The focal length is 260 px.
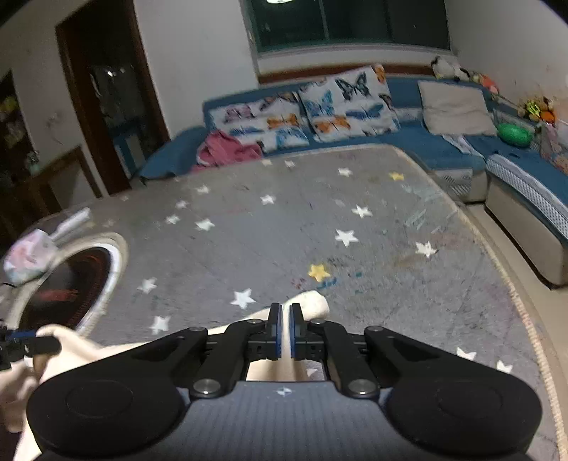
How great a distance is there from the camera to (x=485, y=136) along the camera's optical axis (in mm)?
1298

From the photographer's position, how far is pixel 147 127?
3077 millimetres

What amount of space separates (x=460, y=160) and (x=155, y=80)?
2138 mm

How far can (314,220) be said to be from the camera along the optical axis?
0.32m

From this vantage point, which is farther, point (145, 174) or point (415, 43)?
point (415, 43)

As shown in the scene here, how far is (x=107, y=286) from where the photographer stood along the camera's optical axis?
298 mm

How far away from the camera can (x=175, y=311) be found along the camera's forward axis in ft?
0.80

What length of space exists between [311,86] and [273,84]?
16.15 inches

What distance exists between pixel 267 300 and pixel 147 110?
4070 mm

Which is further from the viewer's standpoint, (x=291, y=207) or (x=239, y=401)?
(x=291, y=207)

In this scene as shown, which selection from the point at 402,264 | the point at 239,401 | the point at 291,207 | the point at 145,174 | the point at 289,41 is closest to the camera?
the point at 239,401

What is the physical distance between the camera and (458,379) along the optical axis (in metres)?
0.05

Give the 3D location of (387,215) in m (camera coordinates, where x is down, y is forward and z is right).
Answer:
(-0.037, 0.306, 0.127)

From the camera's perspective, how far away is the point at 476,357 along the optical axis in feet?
0.49

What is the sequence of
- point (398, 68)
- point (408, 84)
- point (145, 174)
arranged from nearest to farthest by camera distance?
point (145, 174)
point (408, 84)
point (398, 68)

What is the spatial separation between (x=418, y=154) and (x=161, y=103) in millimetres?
1833

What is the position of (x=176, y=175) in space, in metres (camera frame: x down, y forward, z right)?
(-0.339, 1.170, -0.520)

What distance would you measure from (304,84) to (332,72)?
479 mm

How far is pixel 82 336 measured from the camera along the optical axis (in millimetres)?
232

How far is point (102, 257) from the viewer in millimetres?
359

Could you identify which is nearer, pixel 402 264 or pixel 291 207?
pixel 402 264

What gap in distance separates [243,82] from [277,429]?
2032 mm

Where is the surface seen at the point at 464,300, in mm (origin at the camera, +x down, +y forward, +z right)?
(49, 192, 160)
